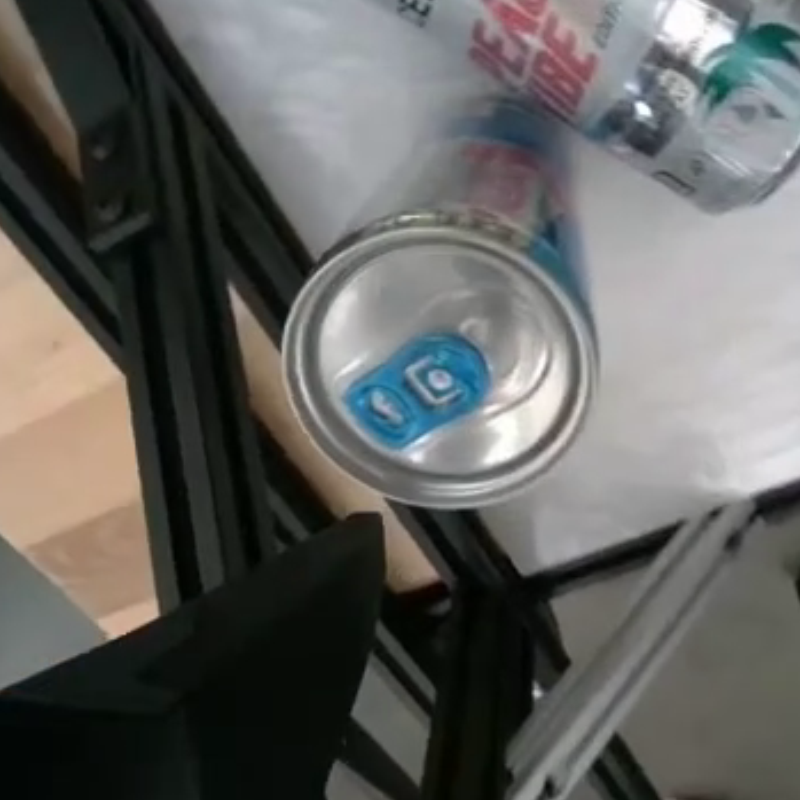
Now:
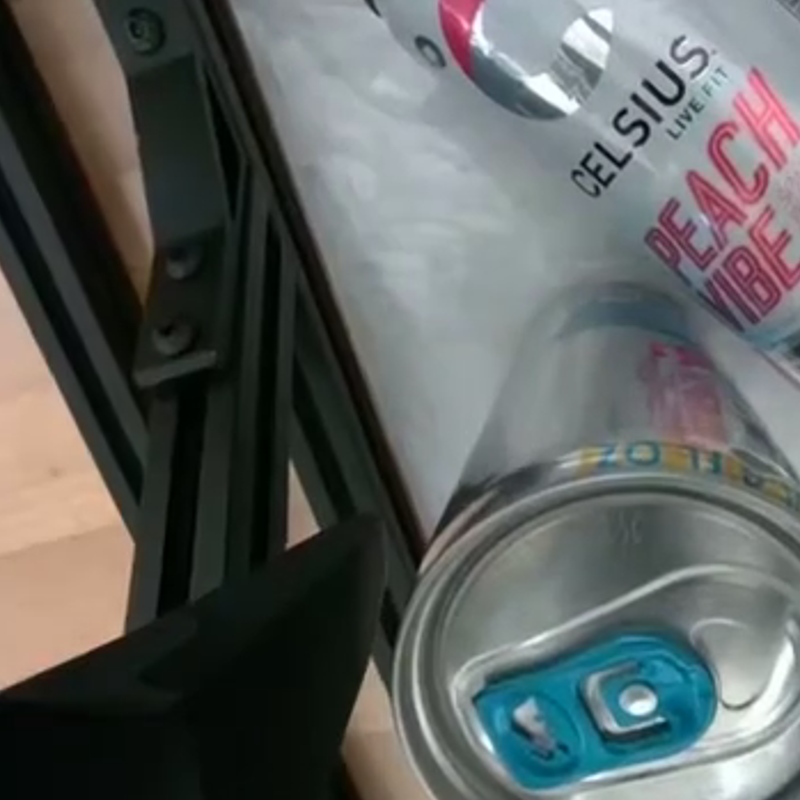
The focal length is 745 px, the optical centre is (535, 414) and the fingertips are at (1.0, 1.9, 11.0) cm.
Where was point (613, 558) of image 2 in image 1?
[408, 290]
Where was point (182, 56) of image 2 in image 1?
out of view
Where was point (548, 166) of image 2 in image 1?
[384, 5]
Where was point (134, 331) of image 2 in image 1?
[80, 209]
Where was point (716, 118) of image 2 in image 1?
out of view
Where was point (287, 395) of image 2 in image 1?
[217, 240]
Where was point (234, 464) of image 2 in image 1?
[186, 308]
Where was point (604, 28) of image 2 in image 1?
out of view
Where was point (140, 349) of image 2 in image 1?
[89, 223]
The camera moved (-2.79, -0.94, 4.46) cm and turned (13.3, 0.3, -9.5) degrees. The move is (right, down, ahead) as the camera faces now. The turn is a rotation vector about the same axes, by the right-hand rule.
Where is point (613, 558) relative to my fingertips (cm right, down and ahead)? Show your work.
In image 1: (408, 290)
Lens distortion: small
Without the rotation = (408, 290) rotated by (-13.3, -0.3, 9.5) degrees = (414, 444)
Parallax in x = 414 - 613 = -199 px
Pixels from centre = 414 - 535 = -121 px
Depth = (focal length * move right - pixels from centre * move ahead) / parallax = (745 * (-2.79) - (-121) * 4.46) / (-199) = (-2078.55 - (-539.66)) / (-199) = -1538.89 / (-199) = 7.7 cm
Right of the camera = (x - centre x) * depth / focal length = (613 - 535) * 7.7 / 745 = 0.8 cm
Down from the camera = (y - centre y) * depth / focal length = (558 - 414) * 7.7 / 745 = 1.5 cm
Offset = (right, down, depth) - fingertips = (0.8, 1.5, 7.7) - (1.0, 1.9, 11.0) = (-0.2, -0.4, -3.3) cm
Would closing now pinch that exact spot? maybe
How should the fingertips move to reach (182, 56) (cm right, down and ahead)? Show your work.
In image 1: out of view, so can't triangulate
Depth by eye ~ 15.7 cm
Right of the camera = (x - centre x) * depth / focal length = (182 - 535) * 15.7 / 745 = -7.4 cm
Down from the camera = (y - centre y) * depth / focal length = (56 - 414) * 15.7 / 745 = -7.5 cm
Offset = (right, down, depth) - fingertips = (-7.4, -7.5, 15.7) - (1.0, 1.9, 11.0) = (-8.4, -9.4, 4.7) cm
Would closing now pinch that exact spot? no
